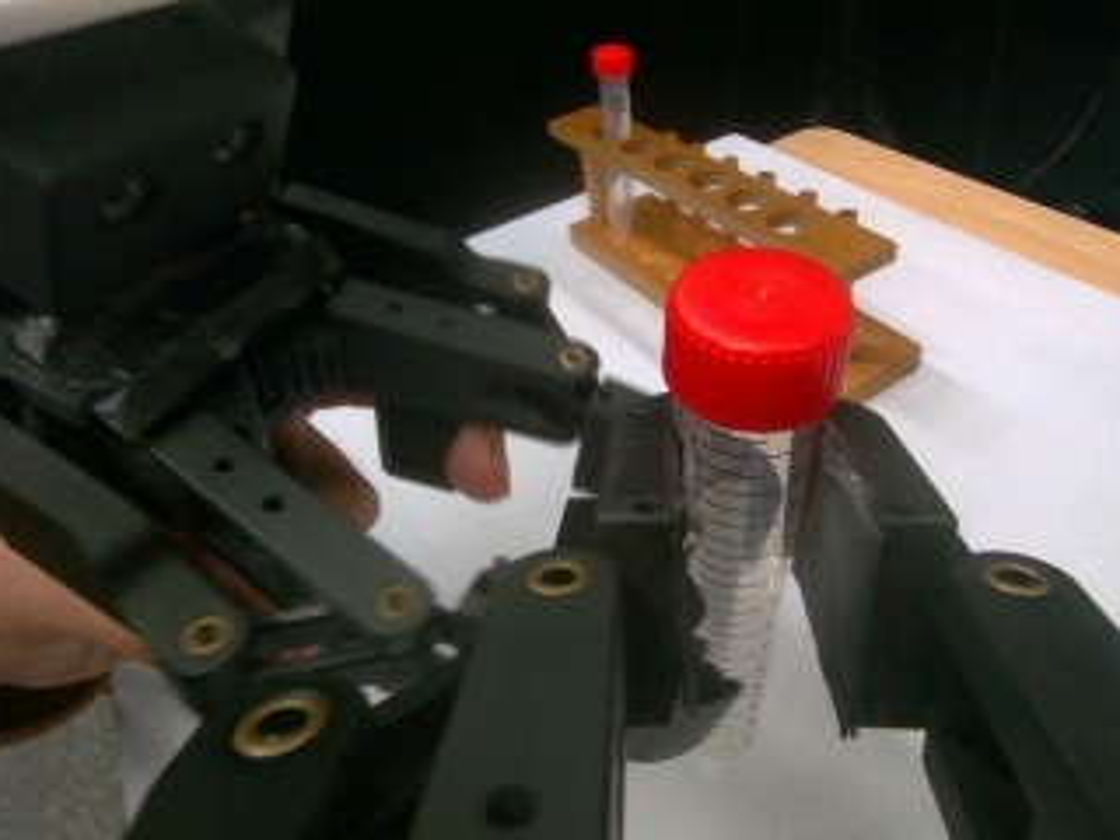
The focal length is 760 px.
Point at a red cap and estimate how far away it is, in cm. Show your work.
Position in the image: (757, 320)
Opposite edges: (666, 339), (848, 339)
Apparent span = 848 - 666 = 182 px
True span: about 1.6 cm
Distance from the camera = focal length * true span / apparent span = 760 * 1.6 / 182 = 6.7 cm
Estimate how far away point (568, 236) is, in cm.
52.4
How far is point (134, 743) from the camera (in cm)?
27.1
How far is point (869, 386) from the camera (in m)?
0.37
